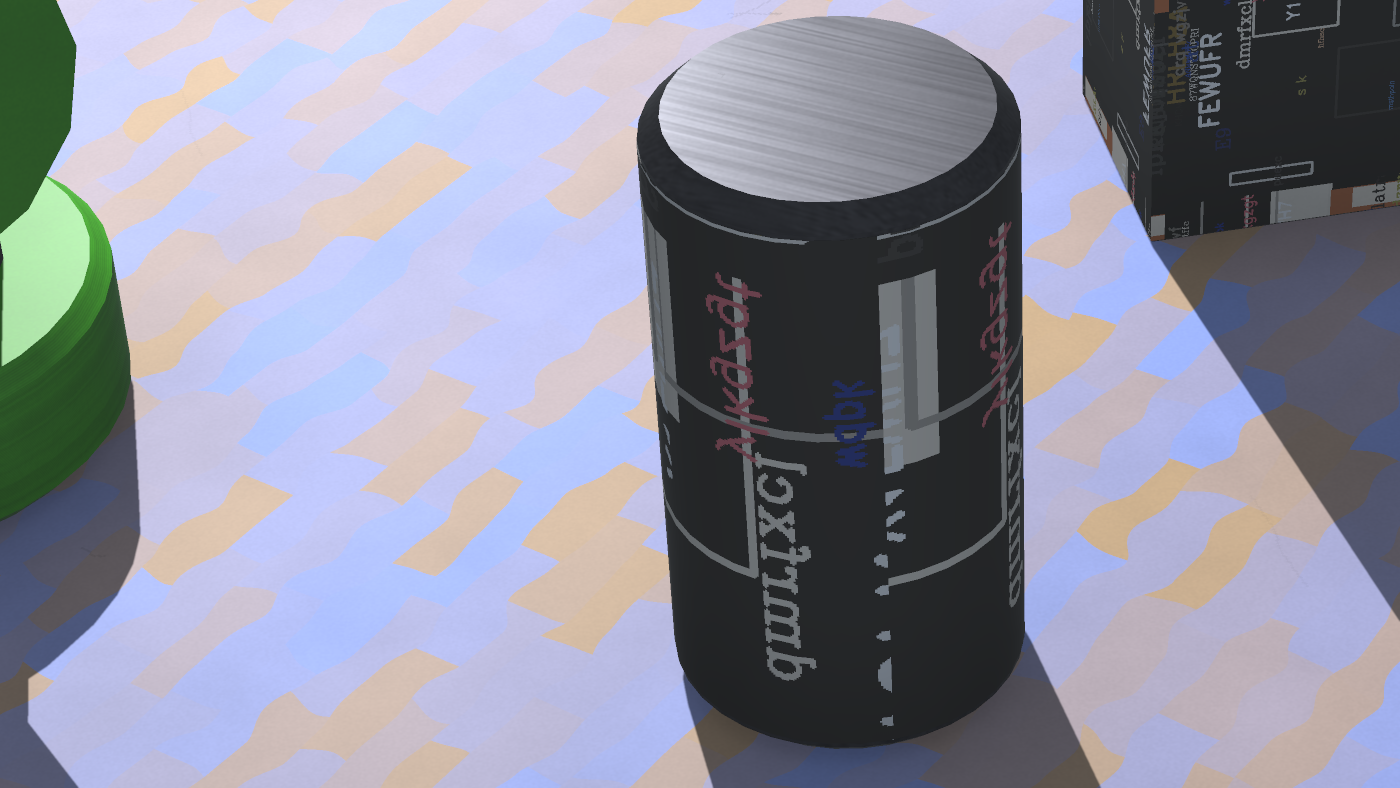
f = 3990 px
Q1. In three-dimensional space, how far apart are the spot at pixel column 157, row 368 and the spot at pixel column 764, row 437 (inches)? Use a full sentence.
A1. The actual distance between the spot at pixel column 157, row 368 and the spot at pixel column 764, row 437 is close to 7.7 inches.

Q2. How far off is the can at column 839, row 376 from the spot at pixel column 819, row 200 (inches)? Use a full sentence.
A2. The 3D distance between the spot at pixel column 819, row 200 and the can at column 839, row 376 comes to 1.3 inches.

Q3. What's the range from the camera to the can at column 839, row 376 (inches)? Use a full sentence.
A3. In camera coordinates, the can at column 839, row 376 has a depth of 26.6 inches.

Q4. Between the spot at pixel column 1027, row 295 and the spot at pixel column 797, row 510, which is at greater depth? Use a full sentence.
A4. Of the two, the spot at pixel column 1027, row 295 and the spot at pixel column 797, row 510, the farther is the spot at pixel column 1027, row 295.

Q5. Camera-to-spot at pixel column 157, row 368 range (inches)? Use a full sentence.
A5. Along the camera's viewing axis, the spot at pixel column 157, row 368 is 33.0 inches out.

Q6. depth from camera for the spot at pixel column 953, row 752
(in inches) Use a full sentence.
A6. The depth of the spot at pixel column 953, row 752 is 28.8 inches.

